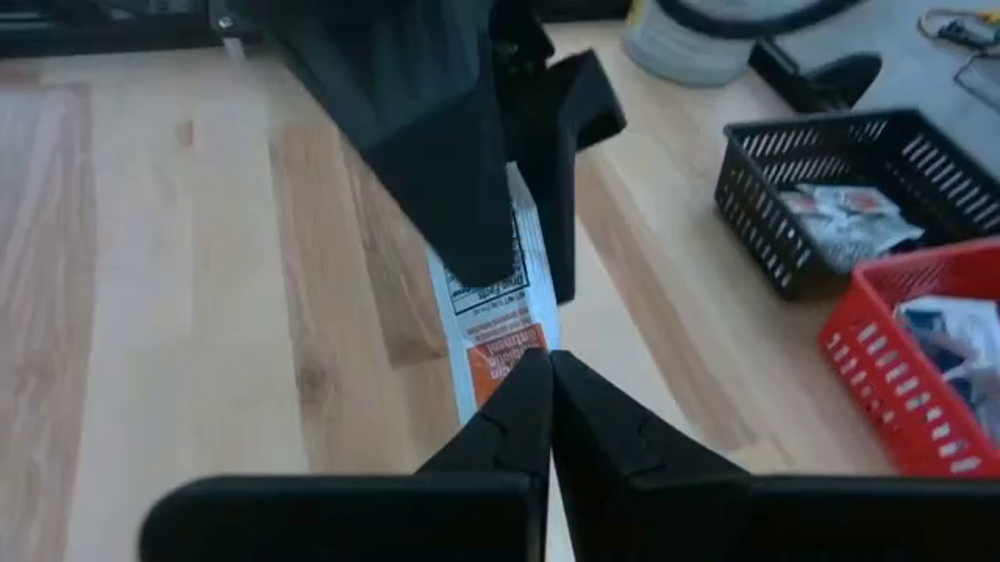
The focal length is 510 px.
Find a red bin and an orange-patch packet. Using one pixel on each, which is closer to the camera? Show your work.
Red bin: at (935, 439), depth ≈ 22.2 cm
Orange-patch packet: at (497, 317), depth ≈ 11.5 cm
Comparison: 11.5 < 22.2
Closer to the camera: orange-patch packet
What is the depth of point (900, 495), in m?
0.035
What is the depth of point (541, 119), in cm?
14.7
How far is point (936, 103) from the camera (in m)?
2.138
